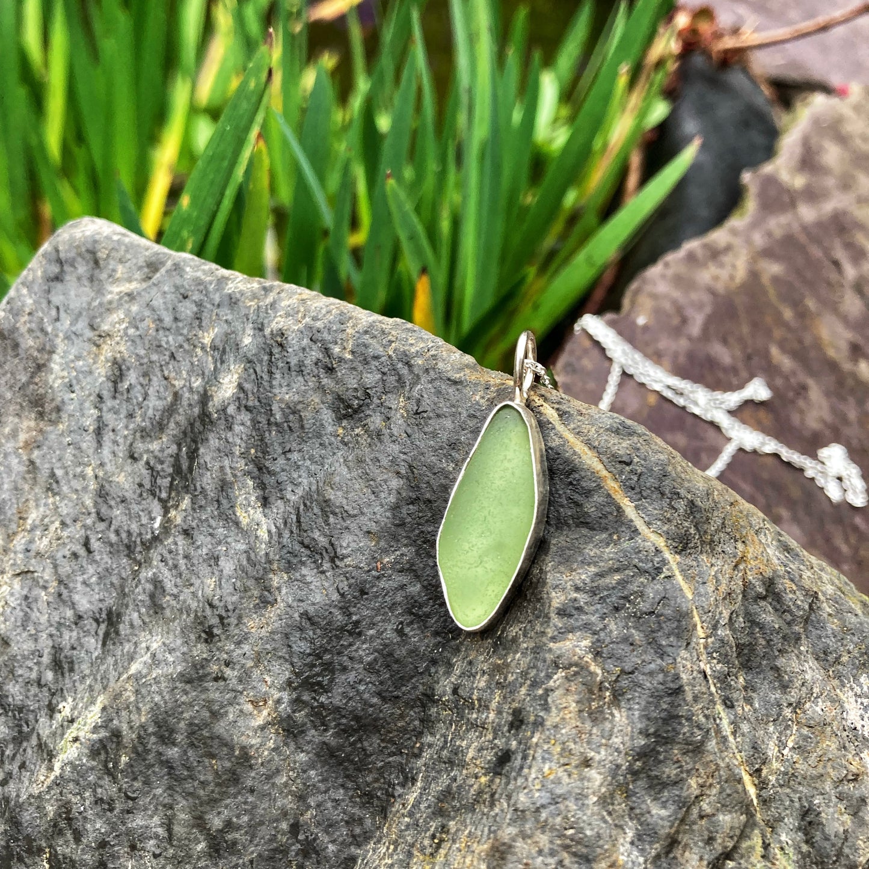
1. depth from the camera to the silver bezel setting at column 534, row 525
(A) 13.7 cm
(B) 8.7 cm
(A) 13.7 cm
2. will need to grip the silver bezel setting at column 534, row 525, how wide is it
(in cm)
1.1 cm
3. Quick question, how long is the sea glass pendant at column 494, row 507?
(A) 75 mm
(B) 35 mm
(B) 35 mm
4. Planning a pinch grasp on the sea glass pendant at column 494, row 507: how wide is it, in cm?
1.1 cm
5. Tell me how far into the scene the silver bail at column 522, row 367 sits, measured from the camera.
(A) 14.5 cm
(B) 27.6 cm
(A) 14.5 cm
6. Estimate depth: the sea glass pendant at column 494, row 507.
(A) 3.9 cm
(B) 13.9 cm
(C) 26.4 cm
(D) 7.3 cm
(B) 13.9 cm
